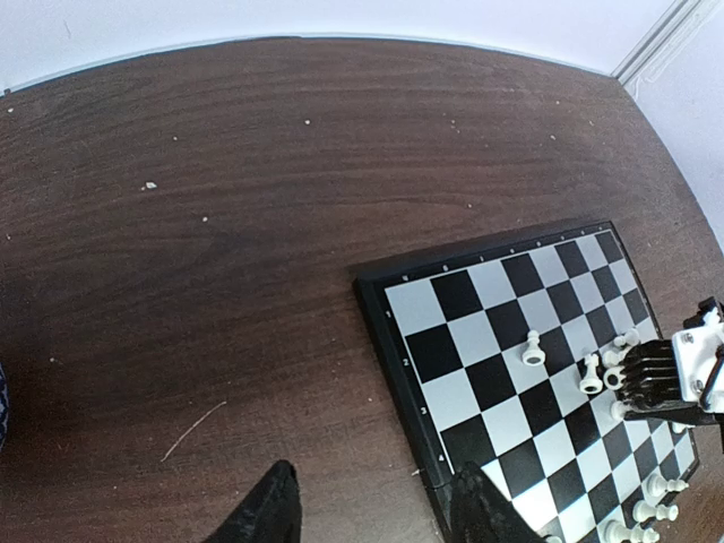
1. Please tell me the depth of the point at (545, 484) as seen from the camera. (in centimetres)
21.8cm
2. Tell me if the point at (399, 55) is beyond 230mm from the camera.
yep
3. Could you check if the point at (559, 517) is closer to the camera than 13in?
yep
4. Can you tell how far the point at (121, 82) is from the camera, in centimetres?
27.2cm
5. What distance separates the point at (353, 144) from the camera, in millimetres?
303mm
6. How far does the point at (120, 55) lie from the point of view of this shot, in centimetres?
28.7cm
